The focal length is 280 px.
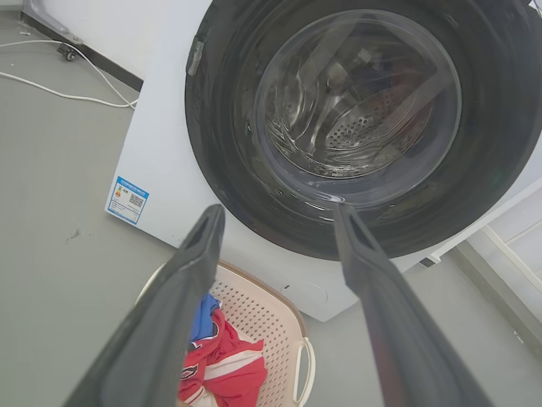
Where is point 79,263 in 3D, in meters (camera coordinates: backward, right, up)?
(-0.560, -0.380, -0.118)

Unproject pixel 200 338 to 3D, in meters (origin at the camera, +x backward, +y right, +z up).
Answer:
(-0.427, -0.107, -0.203)

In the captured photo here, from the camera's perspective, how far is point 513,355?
3.966 ft

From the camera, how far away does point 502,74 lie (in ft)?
1.035

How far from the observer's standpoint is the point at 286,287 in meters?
0.674

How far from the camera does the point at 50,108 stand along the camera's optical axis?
2.593 feet

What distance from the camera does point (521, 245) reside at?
1522 mm

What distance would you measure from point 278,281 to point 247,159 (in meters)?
0.329

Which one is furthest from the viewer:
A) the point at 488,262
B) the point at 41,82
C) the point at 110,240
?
the point at 488,262

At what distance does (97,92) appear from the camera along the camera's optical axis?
37.20 inches

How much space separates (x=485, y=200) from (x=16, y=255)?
2.651 ft

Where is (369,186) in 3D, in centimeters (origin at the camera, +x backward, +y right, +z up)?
(-51.8, 18.6, 3.3)

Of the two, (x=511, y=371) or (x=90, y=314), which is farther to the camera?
(x=511, y=371)

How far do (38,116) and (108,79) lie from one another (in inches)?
13.78

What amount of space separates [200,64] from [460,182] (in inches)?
16.54

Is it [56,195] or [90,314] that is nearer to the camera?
[90,314]

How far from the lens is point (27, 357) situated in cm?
42.9

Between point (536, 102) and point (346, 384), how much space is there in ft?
2.302

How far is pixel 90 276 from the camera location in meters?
0.553

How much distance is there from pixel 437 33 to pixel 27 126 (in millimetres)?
920

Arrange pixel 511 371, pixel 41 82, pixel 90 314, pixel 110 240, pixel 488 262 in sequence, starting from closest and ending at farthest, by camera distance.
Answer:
pixel 90 314, pixel 110 240, pixel 41 82, pixel 511 371, pixel 488 262

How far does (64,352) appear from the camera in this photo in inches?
17.96

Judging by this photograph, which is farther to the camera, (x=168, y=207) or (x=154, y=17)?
(x=154, y=17)
